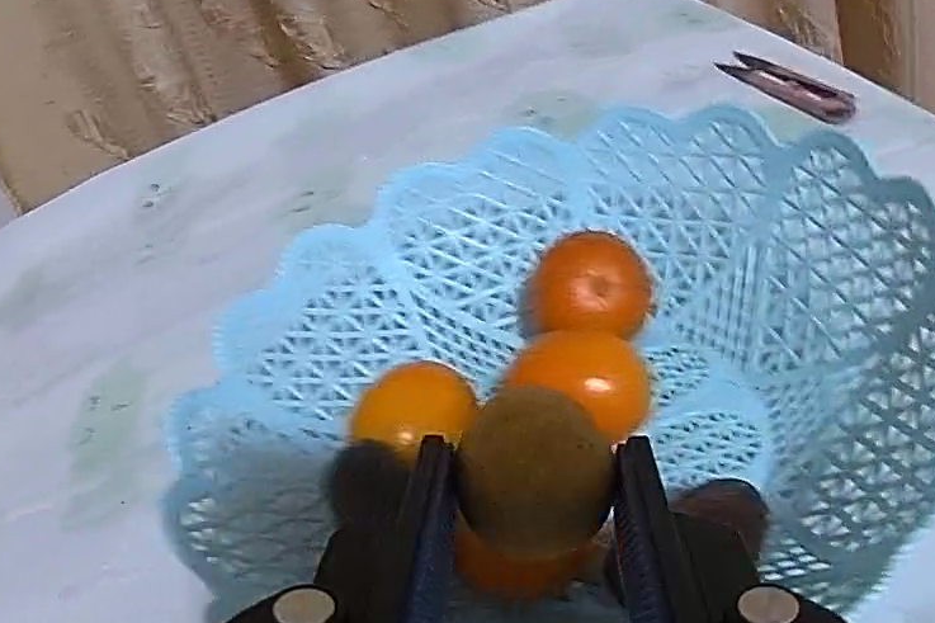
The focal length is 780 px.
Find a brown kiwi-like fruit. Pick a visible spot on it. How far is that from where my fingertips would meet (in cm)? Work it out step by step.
Where the fingertips would meet: pixel (534, 483), depth ≈ 12.9 cm
Brown kiwi-like fruit: pixel (533, 452), depth ≈ 11.3 cm
Ahead = object depth - fingertip depth = 11.3 - 12.9 = -1.6 cm
Right of the fingertips ≈ 0.0 cm
Down from the fingertips ≈ -0.9 cm
Total distance = √(ahead² + right² + down²) = √((-1.6)² + 0.0² + (-0.9)²) = 1.8 cm
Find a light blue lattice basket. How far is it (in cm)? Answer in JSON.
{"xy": [807, 343], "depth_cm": 21.7}
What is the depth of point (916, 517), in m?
0.13
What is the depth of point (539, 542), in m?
0.11
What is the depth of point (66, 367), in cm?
35.0
